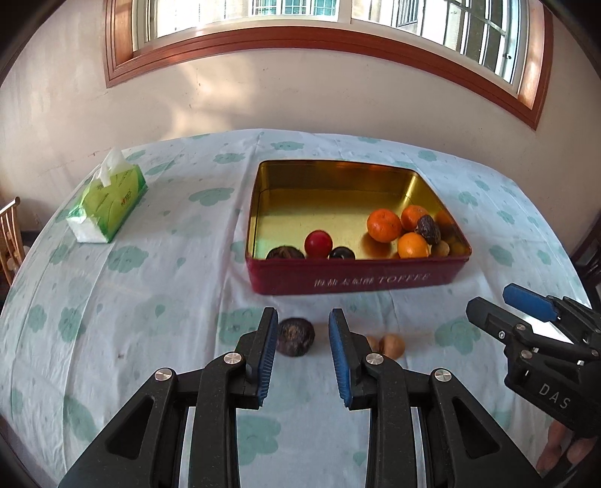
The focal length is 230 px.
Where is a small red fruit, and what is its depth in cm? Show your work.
Pixel: (318, 243)
Edges: (304, 244), (332, 244)
Apparent size = 332 - 304 = 28 px
Physical size: about 2.9 cm
Depth = focal length * physical size / apparent size = 230 * 2.9 / 28 = 23.8 cm
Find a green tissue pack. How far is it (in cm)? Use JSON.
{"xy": [117, 185], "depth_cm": 25.4}
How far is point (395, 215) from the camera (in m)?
0.254
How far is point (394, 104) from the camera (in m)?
0.517
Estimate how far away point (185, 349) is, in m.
0.174
